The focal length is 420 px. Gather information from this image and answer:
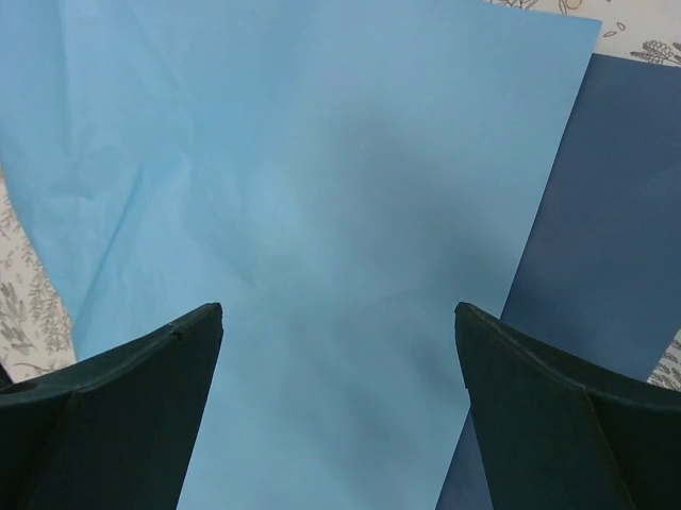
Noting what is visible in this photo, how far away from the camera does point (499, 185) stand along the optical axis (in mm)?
205

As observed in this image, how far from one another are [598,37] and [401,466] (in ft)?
0.789

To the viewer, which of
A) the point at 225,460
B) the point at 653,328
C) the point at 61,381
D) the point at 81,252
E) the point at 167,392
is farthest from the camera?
the point at 81,252

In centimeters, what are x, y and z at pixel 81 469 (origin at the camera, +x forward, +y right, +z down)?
(7.0, -4.4, 3.5)

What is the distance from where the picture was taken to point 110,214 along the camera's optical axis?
27.2cm

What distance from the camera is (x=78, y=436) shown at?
6.9 cm

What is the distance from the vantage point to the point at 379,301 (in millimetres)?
227

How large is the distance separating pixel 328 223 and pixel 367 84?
75 millimetres

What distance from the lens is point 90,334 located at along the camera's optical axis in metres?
0.290

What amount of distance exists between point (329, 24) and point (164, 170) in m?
0.129

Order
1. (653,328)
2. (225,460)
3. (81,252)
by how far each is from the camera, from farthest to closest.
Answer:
(81,252) → (225,460) → (653,328)

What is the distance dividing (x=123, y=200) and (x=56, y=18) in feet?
0.344

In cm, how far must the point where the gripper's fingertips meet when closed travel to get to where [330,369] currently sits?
9.3

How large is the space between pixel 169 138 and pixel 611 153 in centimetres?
23.9

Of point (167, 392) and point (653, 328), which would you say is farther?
point (653, 328)

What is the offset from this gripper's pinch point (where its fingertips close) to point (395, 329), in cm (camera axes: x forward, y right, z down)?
(7.4, 3.0, 1.8)

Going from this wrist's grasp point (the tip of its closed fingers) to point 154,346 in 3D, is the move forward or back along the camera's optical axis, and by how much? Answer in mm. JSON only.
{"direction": "back", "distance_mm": 49}

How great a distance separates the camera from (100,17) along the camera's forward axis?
22.9 cm

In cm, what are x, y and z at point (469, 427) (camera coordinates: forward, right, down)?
(21.8, 6.8, 8.8)

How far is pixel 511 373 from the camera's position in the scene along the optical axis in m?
0.099

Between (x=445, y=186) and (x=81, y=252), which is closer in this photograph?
(x=445, y=186)

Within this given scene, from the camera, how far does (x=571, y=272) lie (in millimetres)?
205

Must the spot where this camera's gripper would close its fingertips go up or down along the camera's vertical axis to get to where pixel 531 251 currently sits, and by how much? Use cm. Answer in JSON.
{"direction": "up", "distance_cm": 2.3}

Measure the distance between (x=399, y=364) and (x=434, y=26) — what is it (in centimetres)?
16.9

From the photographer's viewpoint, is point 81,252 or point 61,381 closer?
point 61,381

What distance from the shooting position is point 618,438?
0.201ft

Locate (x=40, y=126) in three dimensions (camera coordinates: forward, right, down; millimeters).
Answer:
(255, -185, -82)
